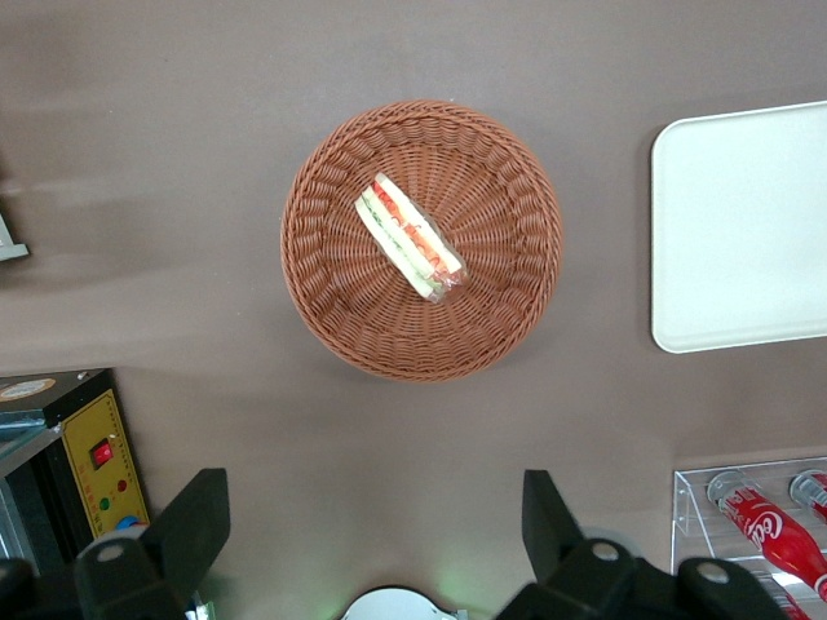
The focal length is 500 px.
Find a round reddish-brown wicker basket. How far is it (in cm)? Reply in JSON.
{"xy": [335, 288], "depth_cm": 57.4}
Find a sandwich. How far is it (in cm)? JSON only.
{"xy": [411, 238], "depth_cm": 47.4}
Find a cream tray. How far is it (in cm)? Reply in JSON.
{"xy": [750, 233], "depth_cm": 56.9}
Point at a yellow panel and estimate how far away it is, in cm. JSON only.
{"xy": [93, 455], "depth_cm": 56.4}
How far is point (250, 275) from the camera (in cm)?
58.4
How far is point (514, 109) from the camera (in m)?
0.536
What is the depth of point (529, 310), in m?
0.543
